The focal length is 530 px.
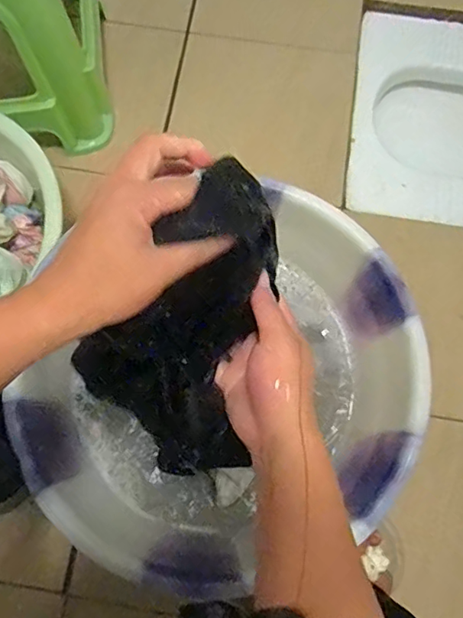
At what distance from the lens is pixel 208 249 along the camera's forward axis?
0.291 meters

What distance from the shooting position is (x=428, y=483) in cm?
71.9

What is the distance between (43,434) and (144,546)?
0.554 feet

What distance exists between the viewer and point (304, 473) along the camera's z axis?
0.290m

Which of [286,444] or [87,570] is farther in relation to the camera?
[87,570]

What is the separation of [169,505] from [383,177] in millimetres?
582

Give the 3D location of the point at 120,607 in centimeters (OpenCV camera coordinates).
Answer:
(-13.9, 37.2, 67.4)

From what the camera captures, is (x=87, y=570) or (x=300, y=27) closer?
(x=87, y=570)

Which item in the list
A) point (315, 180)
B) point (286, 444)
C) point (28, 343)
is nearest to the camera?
point (28, 343)

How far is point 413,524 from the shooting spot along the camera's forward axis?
0.705 metres

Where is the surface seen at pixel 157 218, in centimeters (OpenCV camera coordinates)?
(-4.0, -4.9, 28.4)

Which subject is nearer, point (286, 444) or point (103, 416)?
point (286, 444)

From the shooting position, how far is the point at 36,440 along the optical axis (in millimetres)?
600

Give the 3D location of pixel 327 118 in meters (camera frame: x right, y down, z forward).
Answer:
(0.156, -0.311, 0.866)

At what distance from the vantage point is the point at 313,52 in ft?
2.932

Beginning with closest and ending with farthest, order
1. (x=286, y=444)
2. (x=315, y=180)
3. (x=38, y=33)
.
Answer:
(x=286, y=444) → (x=38, y=33) → (x=315, y=180)

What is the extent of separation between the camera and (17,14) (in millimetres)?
621

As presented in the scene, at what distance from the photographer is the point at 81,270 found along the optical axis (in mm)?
269

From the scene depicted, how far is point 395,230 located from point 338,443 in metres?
0.332

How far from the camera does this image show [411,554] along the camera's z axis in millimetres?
688

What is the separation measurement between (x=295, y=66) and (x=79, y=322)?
75.6 centimetres

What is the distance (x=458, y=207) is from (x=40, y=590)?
2.620 ft

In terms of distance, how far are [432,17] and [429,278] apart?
0.484 metres
